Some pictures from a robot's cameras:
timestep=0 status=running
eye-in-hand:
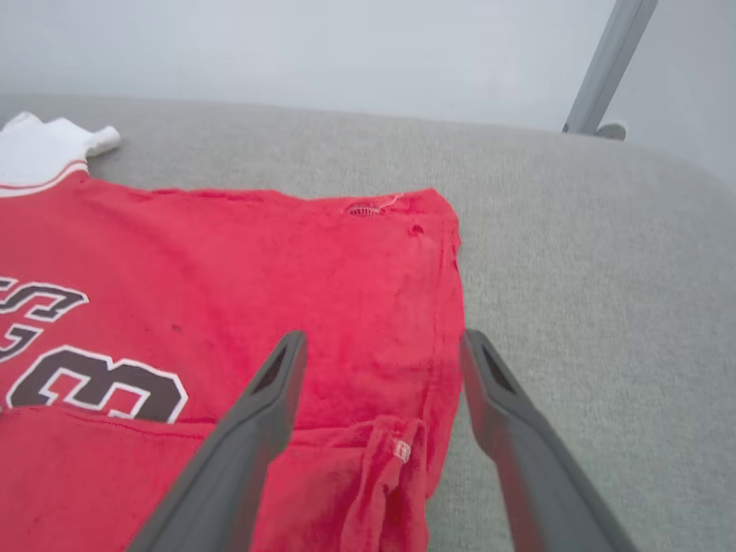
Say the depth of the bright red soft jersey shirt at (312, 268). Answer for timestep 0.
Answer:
23.6 cm
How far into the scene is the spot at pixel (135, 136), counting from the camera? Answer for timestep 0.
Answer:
33.9 cm
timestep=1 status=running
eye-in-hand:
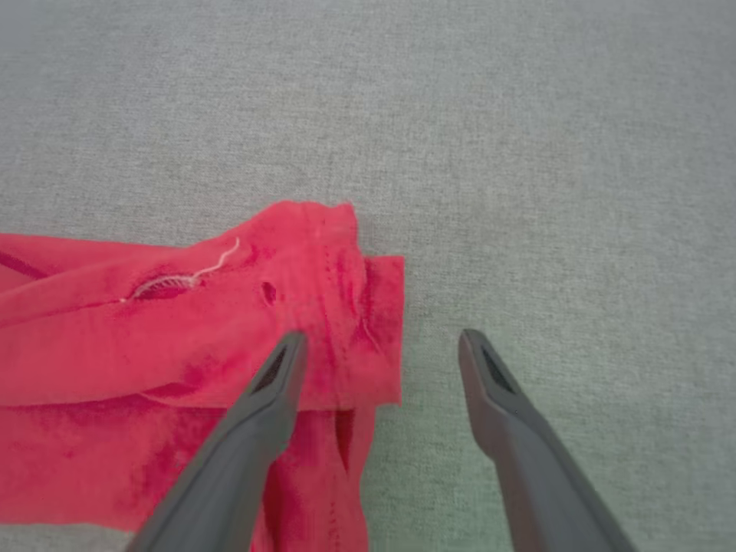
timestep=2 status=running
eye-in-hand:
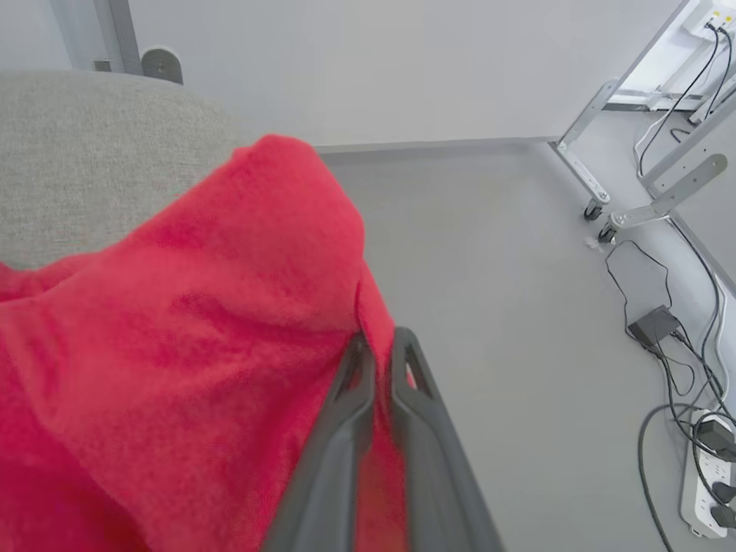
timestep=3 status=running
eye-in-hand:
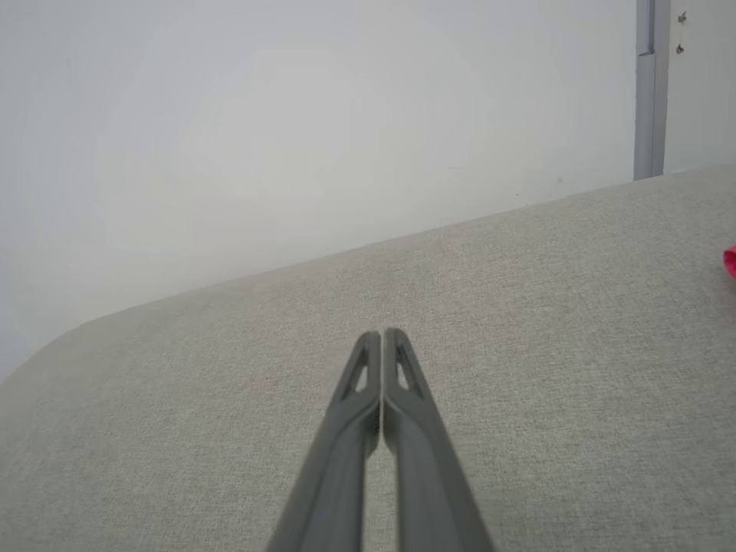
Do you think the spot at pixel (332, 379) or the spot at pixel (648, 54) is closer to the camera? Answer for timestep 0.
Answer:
the spot at pixel (332, 379)
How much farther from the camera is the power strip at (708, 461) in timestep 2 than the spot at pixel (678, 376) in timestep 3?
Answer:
32.6 cm
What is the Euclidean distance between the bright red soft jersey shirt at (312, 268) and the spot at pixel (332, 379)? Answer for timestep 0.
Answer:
7.3 cm
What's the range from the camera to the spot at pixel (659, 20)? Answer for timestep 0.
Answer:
41.2 cm
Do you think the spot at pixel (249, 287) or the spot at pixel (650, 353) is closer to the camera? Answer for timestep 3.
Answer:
the spot at pixel (650, 353)
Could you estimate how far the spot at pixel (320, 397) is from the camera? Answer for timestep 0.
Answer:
19.0 cm
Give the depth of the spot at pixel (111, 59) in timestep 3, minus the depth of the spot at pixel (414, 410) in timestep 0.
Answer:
28.5 cm
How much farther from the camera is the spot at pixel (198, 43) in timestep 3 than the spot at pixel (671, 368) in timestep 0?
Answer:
26.1 cm
